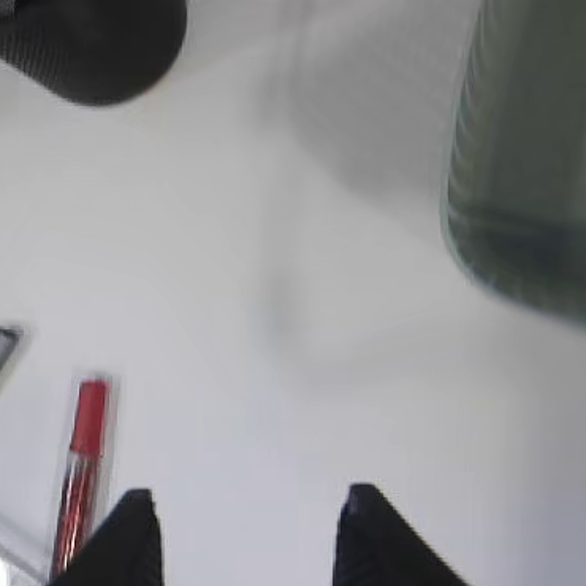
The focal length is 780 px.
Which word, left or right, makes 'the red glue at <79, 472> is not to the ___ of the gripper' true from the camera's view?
Right
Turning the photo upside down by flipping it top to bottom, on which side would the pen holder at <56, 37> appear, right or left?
Left
